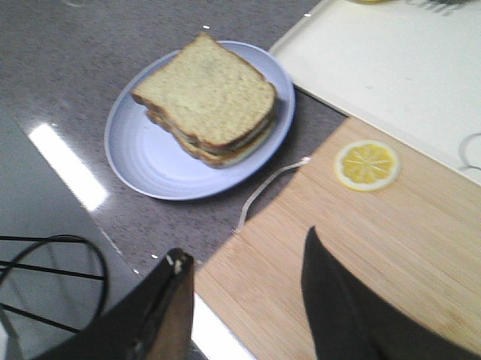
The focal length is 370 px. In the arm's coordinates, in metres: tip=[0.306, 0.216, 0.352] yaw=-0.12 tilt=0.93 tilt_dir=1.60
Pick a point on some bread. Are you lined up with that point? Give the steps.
Bread: pixel (209, 95)
Going straight down, the gripper lands at: (303, 352)
Error right in the picture ≈ -0.070 m
Error up in the picture ≈ 0.246 m
Picture right, in the arm's axes = (cos(yaw), sin(yaw)) = (cos(-0.12), sin(-0.12)) = (0.993, -0.120)
Picture up, in the arm's axes = (-sin(yaw), cos(yaw)) = (0.120, 0.993)
Move = error right × picture right + error up × picture up = -0.070 × (0.993, -0.120) + 0.246 × (0.120, 0.993) = (-0.040, 0.253) m
New position = tip + move = (0.306, 0.216) + (-0.040, 0.253) = (0.266, 0.469) m
Distance to move = √((-0.040)² + 0.253²) = 0.256 m
Lined up (within 0.02 m)? 0.256 ≥ 0.02, so no
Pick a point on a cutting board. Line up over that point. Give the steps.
Cutting board: pixel (406, 236)
Going straight down, the gripper lands at: (303, 352)
Error right in the picture ≈ 0.098 m
Error up in the picture ≈ 0.086 m
Picture right, in the arm's axes = (cos(yaw), sin(yaw)) = (cos(-0.12), sin(-0.12)) = (0.993, -0.120)
Picture up, in the arm's axes = (-sin(yaw), cos(yaw)) = (0.120, 0.993)
Move = error right × picture right + error up × picture up = 0.098 × (0.993, -0.120) + 0.086 × (0.120, 0.993) = (0.108, 0.074) m
New position = tip + move = (0.306, 0.216) + (0.108, 0.074) = (0.414, 0.290) m
Distance to move = √(0.108² + 0.074²) = 0.131 m
Lined up to begin with (within 0.02 m)? 0.131 ≥ 0.02, so no
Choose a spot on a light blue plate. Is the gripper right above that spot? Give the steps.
Light blue plate: pixel (144, 155)
Going straight down, the gripper lands at: (303, 352)
Error right in the picture ≈ -0.168 m
Error up in the picture ≈ 0.222 m
Picture right, in the arm's axes = (cos(yaw), sin(yaw)) = (cos(-0.12), sin(-0.12)) = (0.993, -0.120)
Picture up, in the arm's axes = (-sin(yaw), cos(yaw)) = (0.120, 0.993)
Move = error right × picture right + error up × picture up = -0.168 × (0.993, -0.120) + 0.222 × (0.120, 0.993) = (-0.140, 0.241) m
New position = tip + move = (0.306, 0.216) + (-0.140, 0.241) = (0.166, 0.457) m
Distance to move = √((-0.140)² + 0.241²) = 0.279 m
Lined up (within 0.02 m)? 0.279 ≥ 0.02, so no
